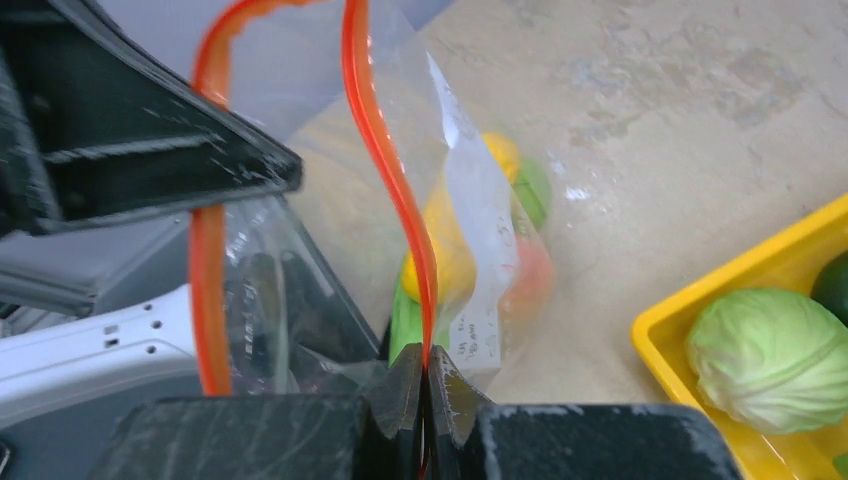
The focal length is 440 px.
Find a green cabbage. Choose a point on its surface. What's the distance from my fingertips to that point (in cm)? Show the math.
Where the fingertips would meet: pixel (424, 352), depth: about 14.6 cm
Green cabbage: pixel (767, 342), depth: about 27.4 cm
Forward = object depth - fingertip depth = 27.4 - 14.6 = 12.8 cm
Right of the fingertips: about 21.7 cm
Down from the fingertips: about 2.6 cm
Total distance = sqrt(forward^2 + right^2 + down^2) = sqrt(12.8^2 + 21.7^2 + 2.6^2) = 25.3 cm
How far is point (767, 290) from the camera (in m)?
0.299
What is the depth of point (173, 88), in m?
0.145
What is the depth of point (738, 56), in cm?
43.8
